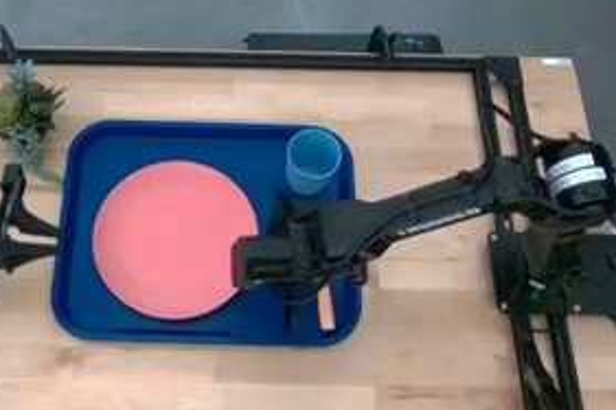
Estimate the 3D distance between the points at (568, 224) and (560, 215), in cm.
3.0
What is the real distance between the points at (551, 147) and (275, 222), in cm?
34.7
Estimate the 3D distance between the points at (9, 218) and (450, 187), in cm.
53.3
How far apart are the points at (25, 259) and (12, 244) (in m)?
0.04
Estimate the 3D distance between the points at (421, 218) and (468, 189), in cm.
5.4
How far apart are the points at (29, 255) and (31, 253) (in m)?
0.01
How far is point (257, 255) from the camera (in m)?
0.80
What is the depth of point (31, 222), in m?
0.88
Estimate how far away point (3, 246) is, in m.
0.85
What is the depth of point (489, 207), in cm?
69.5
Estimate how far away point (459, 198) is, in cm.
70.2
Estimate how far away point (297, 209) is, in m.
0.94
